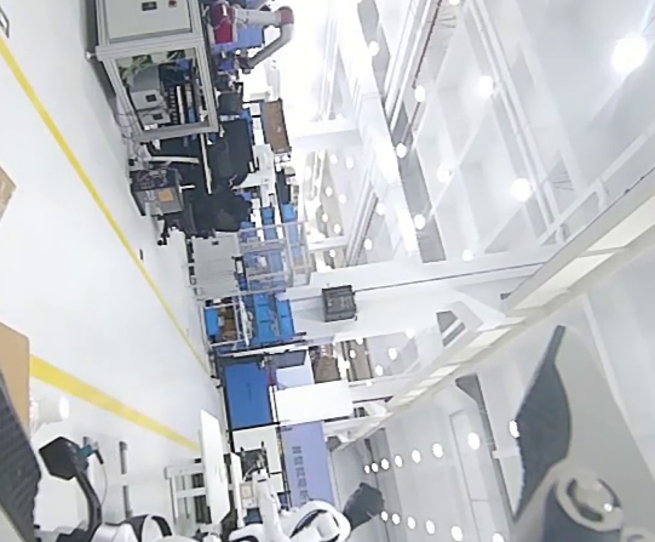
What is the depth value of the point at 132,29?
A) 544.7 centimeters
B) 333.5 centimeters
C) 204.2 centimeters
B
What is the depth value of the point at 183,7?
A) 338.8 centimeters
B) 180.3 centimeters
A
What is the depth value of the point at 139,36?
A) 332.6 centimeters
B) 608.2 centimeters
A
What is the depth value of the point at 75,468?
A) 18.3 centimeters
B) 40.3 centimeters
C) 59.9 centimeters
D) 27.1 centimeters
C
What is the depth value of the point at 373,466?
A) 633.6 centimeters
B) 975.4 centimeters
A
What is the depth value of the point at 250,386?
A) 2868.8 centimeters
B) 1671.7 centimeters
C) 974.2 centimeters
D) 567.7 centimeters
D
